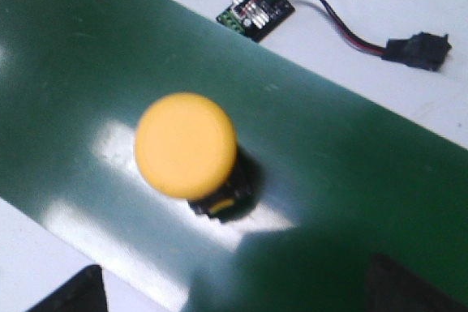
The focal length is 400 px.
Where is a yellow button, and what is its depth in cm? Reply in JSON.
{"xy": [186, 136], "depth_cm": 13.8}
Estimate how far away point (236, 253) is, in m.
0.208
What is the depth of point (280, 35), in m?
0.291
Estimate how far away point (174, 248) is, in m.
0.212
